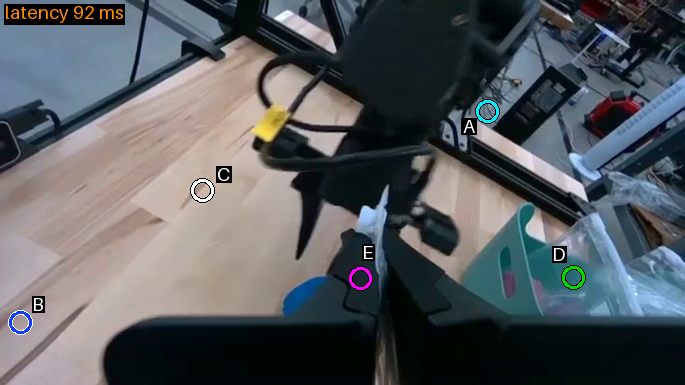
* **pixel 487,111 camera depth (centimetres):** 265.7
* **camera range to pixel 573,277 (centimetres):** 34.6
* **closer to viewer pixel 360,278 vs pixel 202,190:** pixel 360,278
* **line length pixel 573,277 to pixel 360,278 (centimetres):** 36.5
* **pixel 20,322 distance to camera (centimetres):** 24.8
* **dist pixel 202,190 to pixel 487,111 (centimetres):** 268.1
